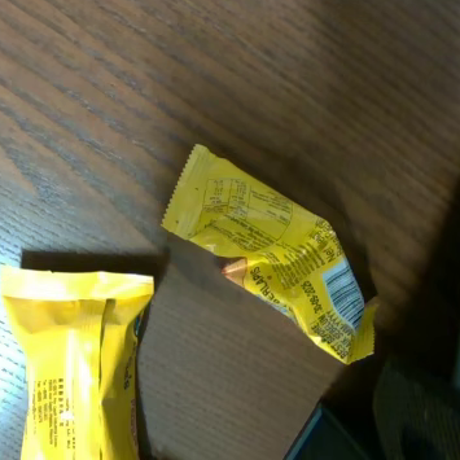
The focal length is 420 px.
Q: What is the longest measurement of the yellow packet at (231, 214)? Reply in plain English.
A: About 10.2 cm, I think.
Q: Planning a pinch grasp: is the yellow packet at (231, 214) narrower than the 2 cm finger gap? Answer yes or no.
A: no
